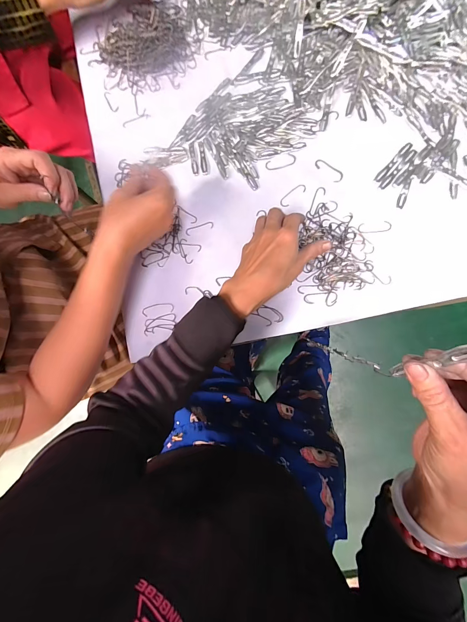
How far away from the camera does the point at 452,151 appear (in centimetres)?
37.3

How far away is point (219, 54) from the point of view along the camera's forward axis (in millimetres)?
436

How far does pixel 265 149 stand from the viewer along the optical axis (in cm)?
41.2

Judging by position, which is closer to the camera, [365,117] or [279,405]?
[365,117]

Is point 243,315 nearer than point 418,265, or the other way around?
point 243,315

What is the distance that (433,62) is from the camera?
37.8cm

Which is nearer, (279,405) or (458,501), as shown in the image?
(458,501)

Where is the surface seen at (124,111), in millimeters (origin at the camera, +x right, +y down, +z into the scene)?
(-176, -324, 456)

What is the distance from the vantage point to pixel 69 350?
0.321 m

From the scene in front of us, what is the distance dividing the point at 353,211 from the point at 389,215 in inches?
1.90

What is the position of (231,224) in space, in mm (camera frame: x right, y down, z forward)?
(-3, -129, 419)

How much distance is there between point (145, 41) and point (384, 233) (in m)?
0.459

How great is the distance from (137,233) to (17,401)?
21.9cm

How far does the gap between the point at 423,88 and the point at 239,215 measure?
30.0cm

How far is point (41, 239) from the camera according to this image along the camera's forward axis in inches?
20.44

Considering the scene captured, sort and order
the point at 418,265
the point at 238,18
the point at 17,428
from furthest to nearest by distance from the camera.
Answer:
the point at 238,18
the point at 418,265
the point at 17,428

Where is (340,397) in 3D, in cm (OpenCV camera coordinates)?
(42.4, 34.3, 111.5)

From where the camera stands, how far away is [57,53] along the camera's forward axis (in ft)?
2.105

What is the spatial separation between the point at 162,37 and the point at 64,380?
0.516 meters

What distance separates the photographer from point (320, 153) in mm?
404

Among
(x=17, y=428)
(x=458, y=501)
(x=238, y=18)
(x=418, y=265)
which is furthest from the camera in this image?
(x=238, y=18)

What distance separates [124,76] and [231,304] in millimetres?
440

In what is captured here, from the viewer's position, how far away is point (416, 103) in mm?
386
